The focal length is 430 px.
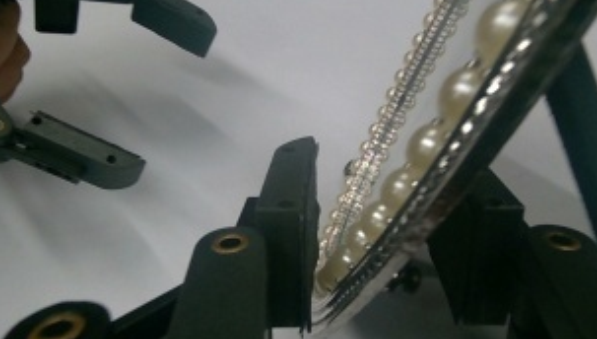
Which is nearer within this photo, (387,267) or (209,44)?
(387,267)

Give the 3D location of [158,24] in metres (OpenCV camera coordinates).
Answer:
(-0.068, -0.072, 0.213)

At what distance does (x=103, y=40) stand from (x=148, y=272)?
0.197 m

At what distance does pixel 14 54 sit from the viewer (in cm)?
21.2

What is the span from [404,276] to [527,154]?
0.282 feet

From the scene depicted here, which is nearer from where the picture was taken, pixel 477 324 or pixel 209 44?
pixel 477 324

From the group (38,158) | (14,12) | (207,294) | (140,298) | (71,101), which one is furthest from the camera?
(71,101)

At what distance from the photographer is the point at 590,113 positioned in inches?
3.86

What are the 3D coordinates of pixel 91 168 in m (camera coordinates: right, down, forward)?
(-0.071, -0.001, 0.155)

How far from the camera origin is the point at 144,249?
0.189 m

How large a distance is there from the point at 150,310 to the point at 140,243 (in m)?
0.134

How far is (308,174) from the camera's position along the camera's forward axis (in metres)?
0.088

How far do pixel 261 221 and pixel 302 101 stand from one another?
16.7cm

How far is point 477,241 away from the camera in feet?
0.245

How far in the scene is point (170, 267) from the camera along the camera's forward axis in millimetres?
182

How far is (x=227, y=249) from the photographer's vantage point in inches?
2.79

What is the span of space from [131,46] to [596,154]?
0.283 m

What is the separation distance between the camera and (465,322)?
80 millimetres

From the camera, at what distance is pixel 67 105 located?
262 millimetres

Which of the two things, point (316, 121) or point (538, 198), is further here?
point (316, 121)

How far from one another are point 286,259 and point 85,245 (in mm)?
149

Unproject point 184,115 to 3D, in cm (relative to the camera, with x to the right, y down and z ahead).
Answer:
(-6.3, -3.0, 24.3)

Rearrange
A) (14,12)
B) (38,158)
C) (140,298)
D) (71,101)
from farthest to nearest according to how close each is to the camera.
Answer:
1. (71,101)
2. (14,12)
3. (140,298)
4. (38,158)
